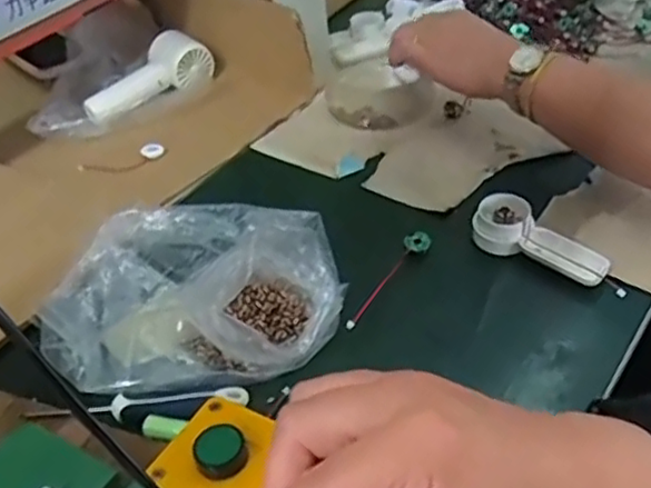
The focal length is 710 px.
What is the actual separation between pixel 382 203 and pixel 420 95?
17.3 cm

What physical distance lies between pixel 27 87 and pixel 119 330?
1.444ft

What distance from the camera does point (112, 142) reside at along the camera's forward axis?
2.448 feet

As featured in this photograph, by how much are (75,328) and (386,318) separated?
226 mm

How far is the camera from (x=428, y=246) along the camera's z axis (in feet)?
1.89

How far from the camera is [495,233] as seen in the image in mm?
564

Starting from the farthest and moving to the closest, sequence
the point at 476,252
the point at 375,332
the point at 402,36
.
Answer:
the point at 402,36
the point at 476,252
the point at 375,332

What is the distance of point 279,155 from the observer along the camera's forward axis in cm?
70.1

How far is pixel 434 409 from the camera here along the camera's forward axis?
0.24m

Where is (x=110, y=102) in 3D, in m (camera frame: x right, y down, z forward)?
(-0.230, -0.152, 0.766)

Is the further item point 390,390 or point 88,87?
point 88,87

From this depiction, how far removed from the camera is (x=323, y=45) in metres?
0.75

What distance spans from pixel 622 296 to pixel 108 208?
46.9 cm

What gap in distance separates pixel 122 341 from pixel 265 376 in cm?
11.4

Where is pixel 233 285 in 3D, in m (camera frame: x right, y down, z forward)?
(-0.061, 0.027, 0.471)

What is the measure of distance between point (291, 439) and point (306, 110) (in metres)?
0.53

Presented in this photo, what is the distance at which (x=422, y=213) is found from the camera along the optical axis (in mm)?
612

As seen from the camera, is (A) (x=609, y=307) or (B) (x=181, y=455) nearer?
(B) (x=181, y=455)

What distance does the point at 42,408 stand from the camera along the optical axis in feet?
1.61

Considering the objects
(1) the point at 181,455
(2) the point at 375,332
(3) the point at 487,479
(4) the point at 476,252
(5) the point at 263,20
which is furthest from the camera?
(5) the point at 263,20

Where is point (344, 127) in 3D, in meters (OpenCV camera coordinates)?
(0.019, -0.117, 0.715)

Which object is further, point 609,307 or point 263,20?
point 263,20

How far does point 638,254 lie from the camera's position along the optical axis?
0.55m
